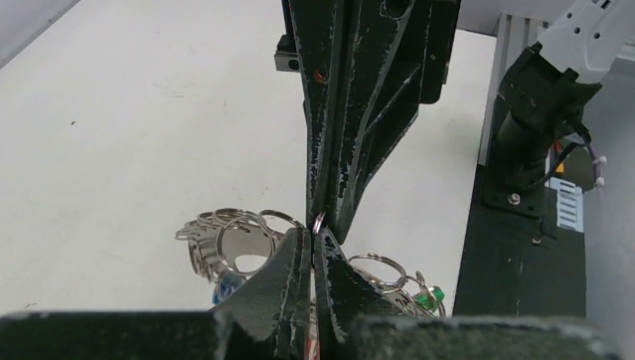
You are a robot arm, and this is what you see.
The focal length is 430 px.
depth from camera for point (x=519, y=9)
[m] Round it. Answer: 0.72
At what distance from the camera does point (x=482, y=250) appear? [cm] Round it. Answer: 47
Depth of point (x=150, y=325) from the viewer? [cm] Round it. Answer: 3
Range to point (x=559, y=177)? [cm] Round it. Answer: 53
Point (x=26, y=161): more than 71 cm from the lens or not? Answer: No
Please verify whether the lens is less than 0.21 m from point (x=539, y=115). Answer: No
